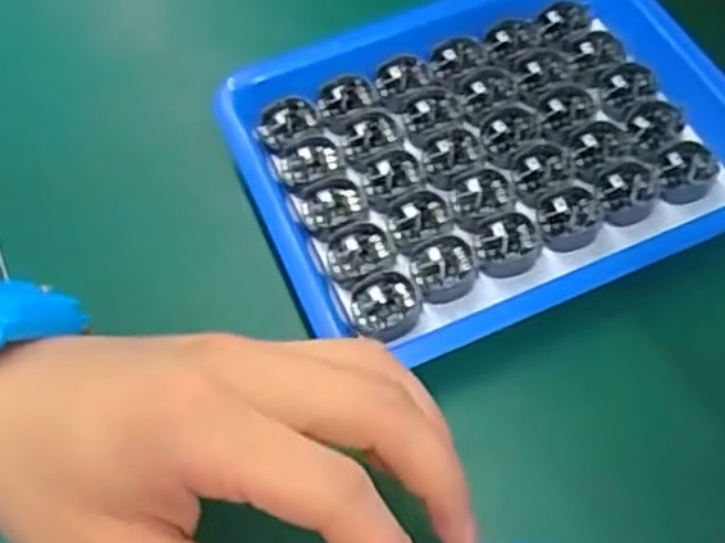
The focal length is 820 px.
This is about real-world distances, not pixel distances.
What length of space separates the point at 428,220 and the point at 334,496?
16.3cm

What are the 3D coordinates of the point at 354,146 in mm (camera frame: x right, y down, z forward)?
(-3, -57, 374)

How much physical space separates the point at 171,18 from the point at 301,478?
0.413 meters

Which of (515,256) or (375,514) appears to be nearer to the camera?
(375,514)

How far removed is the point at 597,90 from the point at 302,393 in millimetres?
236

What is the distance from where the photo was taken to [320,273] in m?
0.344

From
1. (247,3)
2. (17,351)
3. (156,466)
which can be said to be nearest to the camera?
(156,466)

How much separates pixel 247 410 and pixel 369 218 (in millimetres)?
149

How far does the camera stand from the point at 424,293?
332 millimetres

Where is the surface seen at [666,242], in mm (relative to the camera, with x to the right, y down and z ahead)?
(122, -12, 318)

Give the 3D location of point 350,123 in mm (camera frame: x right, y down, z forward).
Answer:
(-5, -69, 382)

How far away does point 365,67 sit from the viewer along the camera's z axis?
0.395 meters

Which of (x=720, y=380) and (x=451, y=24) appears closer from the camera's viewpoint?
(x=720, y=380)

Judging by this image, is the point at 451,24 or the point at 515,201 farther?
the point at 451,24

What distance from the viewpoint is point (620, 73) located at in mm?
383

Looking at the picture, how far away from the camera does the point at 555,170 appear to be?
0.357 m

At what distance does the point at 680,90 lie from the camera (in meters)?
0.369

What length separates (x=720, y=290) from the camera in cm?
33.0

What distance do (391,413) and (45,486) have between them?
0.094 meters

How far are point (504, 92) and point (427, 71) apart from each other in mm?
39

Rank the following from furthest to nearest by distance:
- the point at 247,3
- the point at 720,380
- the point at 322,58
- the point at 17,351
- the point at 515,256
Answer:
the point at 247,3
the point at 322,58
the point at 515,256
the point at 720,380
the point at 17,351

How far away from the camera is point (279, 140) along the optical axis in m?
0.381

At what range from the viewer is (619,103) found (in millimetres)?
379
